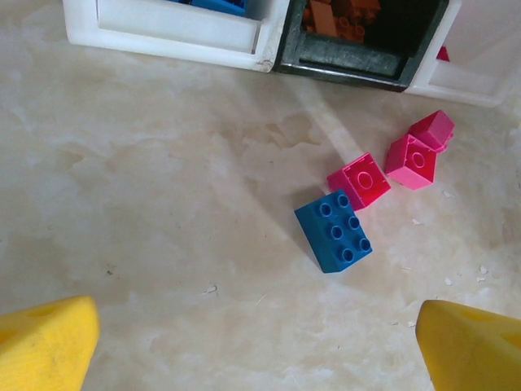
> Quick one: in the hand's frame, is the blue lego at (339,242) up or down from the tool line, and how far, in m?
Down by 0.045m
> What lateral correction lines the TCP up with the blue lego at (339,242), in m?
Right by 0.053m
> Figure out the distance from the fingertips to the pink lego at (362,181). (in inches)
6.3in
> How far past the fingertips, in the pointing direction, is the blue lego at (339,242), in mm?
105mm
